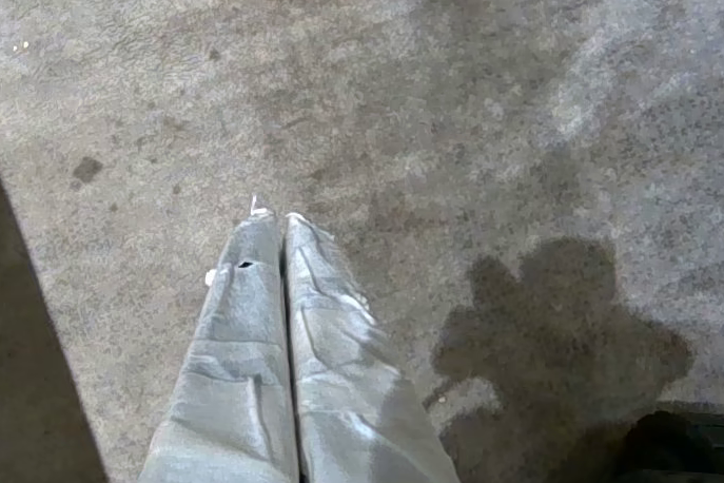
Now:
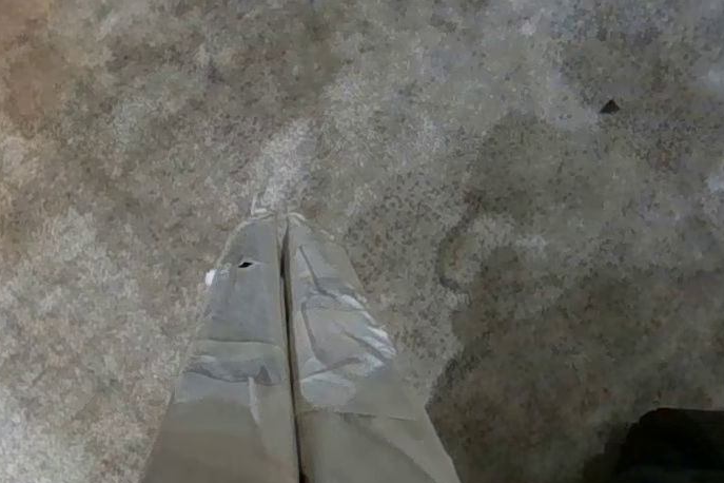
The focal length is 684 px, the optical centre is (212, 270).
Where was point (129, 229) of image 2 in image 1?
[446, 17]
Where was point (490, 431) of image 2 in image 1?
[696, 357]
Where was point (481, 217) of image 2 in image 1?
out of view
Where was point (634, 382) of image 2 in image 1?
out of view
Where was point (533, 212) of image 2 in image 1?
out of view
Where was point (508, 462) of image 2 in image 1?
[699, 393]
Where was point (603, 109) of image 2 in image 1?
out of view
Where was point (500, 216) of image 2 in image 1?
out of view
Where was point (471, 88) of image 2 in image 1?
out of view
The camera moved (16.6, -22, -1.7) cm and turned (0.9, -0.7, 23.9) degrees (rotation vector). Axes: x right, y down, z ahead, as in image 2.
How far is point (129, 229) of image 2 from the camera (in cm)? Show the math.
In image 1: (446, 17)
Lens distortion: small
Without the rotation = (446, 17) rotated by (-0.9, 0.7, -23.9) degrees = (333, -46)
Shift in y = -46 − 229 = -275 px
Pixels from centre = -46 − 270 = -316 px
Depth = (focal length × move down − pixels from centre × move ahead) ÷ shift = (684 × (-22) − (-316) × (-1.7)) ÷ (-275) = (-15048 − 537.2) ÷ (-275) = -15585.2 ÷ (-275) = 56.7 cm
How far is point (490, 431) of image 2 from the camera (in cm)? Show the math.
In image 1: (696, 357)
Lens distortion: too large to triangulate
Estimated depth ≈ 55.7 cm
